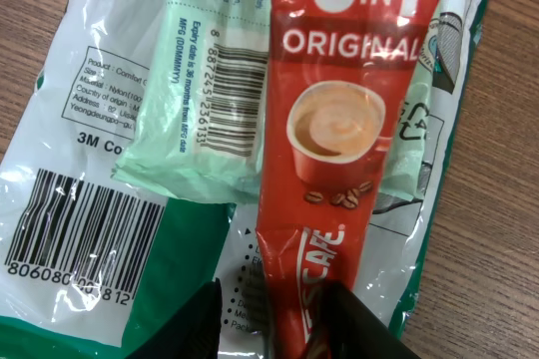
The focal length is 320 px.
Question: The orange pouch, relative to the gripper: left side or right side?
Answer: right

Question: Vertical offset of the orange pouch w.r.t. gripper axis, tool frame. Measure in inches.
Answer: up: 2.7 inches

